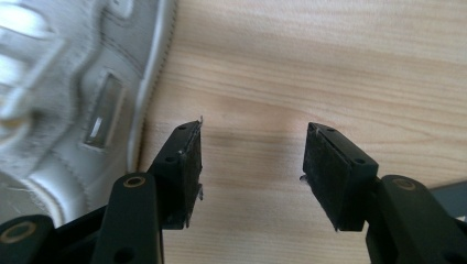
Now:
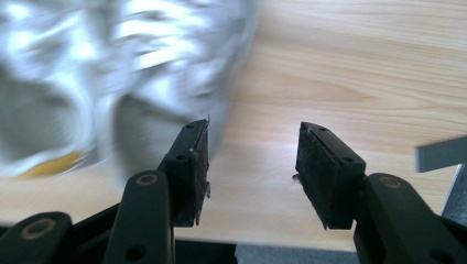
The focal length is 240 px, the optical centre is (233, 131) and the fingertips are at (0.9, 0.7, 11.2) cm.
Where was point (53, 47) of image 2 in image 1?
out of view
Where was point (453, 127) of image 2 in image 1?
[457, 166]
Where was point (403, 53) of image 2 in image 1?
[388, 68]
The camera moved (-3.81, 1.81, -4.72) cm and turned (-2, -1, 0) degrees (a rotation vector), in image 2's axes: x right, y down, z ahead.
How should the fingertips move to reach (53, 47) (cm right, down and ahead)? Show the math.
Match in image 1: out of view, so can't triangulate
Estimated depth ≈ 15.3 cm
Right of the camera = (x − centre x) × depth / focal length = (53 − 233) × 15.3 / 240 = -11.5 cm
Down from the camera = (y − centre y) × depth / focal length = (47 − 131) × 15.3 / 240 = -5.4 cm
From the fingertips = (right, down, depth) − fingertips = (-11.5, -5.4, 15.3) − (0.9, 0.7, 11.2) = (-12.4, -6.1, 4.1) cm
Is that point where the fingertips would close? no
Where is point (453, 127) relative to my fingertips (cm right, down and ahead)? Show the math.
Match in image 1: (457, 166)
Lens distortion: small
Corrected for the turn = (457, 166) rotated by (2, 1, 0) degrees = (464, 158)
Disparity in y = 158 − 127 = 31 px
Pixels from centre = 158 − 131 = 27 px
Depth = (focal length × move down − pixels from centre × move ahead) / disparity = (240 × 1.81 − 27 × (-4.72)) / 31 = (434.4 − (-127.44)) / 31 = 561.84 / 31 = 18.1 cm
Right of the camera ≈ 16.8 cm
Down from the camera ≈ -0.4 cm
From the fingertips = (right, down, depth) − fingertips = (16.8, -0.4, 18.1) − (0.9, 0.7, 11.2) = (15.9, -1.1, 6.9) cm
Is that point where the fingertips would close? no
